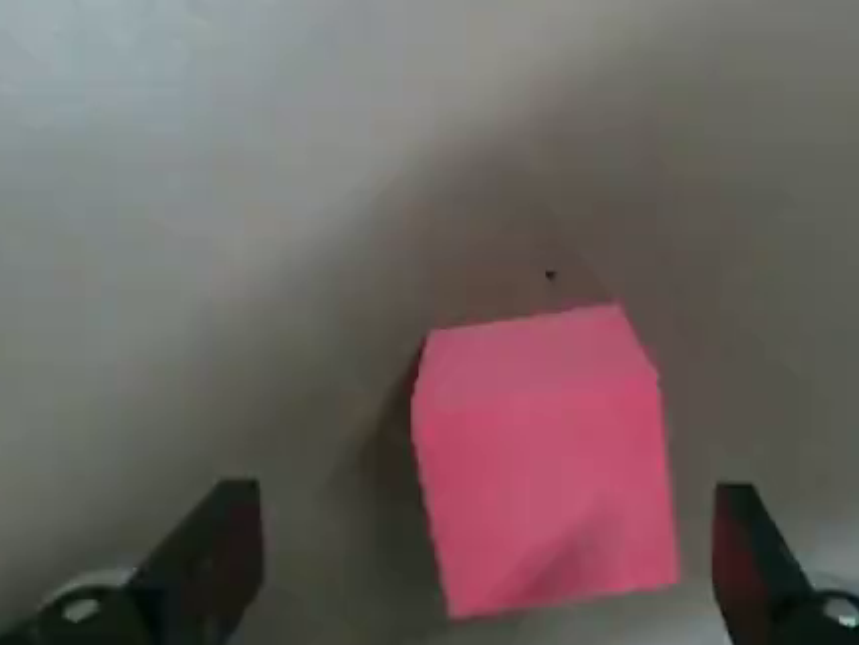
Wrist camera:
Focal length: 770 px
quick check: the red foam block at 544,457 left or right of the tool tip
right
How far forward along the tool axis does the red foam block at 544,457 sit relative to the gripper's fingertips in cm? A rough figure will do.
3 centimetres
